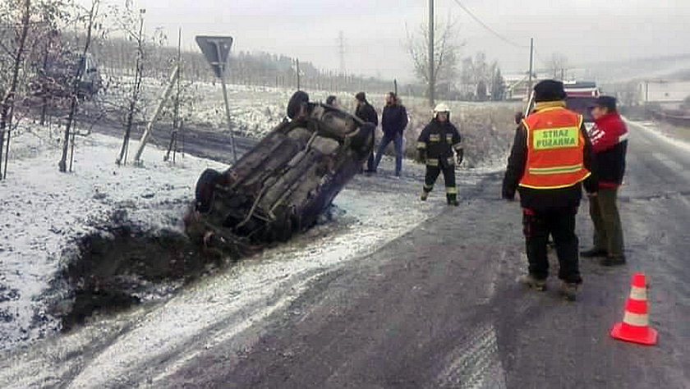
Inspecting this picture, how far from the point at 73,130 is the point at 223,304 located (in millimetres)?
4416

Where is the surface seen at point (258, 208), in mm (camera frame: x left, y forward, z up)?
(1023, 7461, -160)

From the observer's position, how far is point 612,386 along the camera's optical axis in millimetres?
3686

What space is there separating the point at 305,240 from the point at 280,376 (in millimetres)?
3639

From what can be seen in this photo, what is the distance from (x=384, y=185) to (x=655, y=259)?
5.72 meters

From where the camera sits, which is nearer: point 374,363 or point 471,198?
point 374,363

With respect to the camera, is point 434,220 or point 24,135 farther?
point 24,135

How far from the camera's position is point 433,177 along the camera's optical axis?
32.1ft

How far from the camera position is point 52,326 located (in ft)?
16.6

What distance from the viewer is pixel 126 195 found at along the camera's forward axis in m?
7.64

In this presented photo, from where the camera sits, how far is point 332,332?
14.8 ft

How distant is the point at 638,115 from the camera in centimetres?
6662

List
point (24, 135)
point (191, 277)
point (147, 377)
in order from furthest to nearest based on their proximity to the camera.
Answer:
point (24, 135) > point (191, 277) > point (147, 377)

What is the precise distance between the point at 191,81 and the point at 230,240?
493cm

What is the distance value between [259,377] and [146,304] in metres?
2.27

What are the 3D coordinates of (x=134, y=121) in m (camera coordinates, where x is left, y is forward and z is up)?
(3.40, 10.20, 1.17)

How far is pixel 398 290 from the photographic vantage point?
536 centimetres

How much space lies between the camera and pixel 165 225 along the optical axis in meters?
7.33

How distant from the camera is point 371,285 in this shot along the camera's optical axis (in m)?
5.50

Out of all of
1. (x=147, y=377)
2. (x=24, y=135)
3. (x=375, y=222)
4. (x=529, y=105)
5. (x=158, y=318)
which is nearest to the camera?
(x=147, y=377)

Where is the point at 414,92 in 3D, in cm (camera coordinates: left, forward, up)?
(-709, 6456, 1045)

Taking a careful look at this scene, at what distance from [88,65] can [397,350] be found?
1064 centimetres

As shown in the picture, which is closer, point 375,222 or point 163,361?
point 163,361
